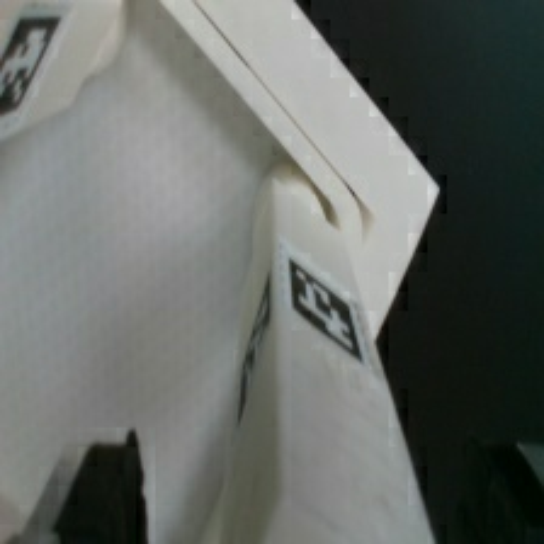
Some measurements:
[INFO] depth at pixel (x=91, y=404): 20.1 cm
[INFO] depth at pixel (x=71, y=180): 17.9 cm
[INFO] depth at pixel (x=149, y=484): 21.2 cm
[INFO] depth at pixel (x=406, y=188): 16.2 cm
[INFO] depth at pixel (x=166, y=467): 21.1 cm
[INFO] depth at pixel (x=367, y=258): 16.6 cm
